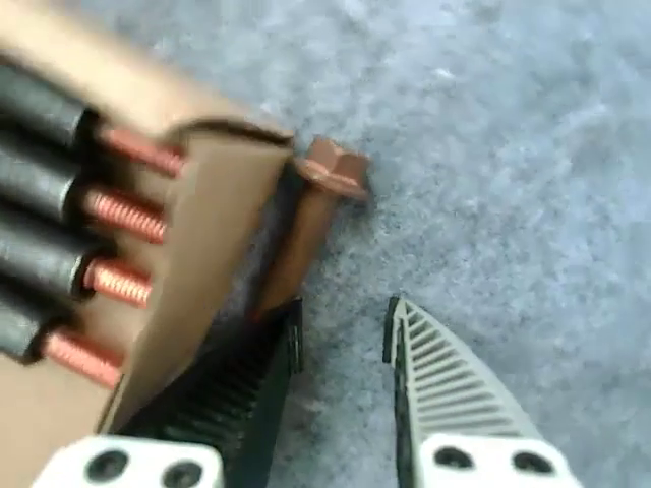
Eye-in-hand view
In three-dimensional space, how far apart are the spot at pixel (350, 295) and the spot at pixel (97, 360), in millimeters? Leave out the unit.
71
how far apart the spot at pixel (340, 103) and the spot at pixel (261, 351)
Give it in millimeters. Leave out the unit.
64
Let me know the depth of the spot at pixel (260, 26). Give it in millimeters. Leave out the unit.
114
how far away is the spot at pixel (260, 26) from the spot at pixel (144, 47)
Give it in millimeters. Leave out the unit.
30
